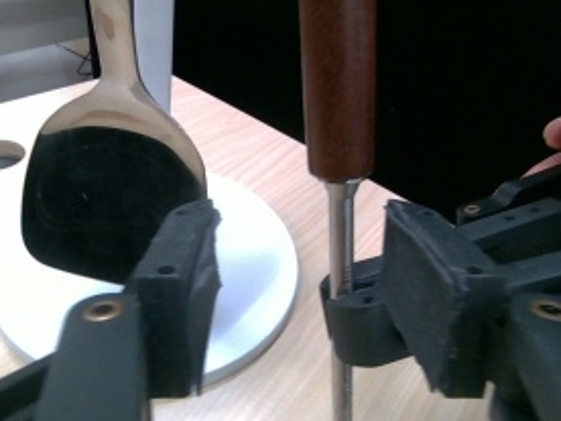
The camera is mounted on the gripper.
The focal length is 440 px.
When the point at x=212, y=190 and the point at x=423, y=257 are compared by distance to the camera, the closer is the point at x=423, y=257.
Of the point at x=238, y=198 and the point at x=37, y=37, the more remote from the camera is the point at x=37, y=37.
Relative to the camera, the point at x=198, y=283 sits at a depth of 0.084 m.
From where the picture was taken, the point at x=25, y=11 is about 1.400 m away.
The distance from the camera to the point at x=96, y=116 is 0.199 m.
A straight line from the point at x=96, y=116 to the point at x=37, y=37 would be 1.595 m long.
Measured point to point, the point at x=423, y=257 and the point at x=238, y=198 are 0.292 m apart.
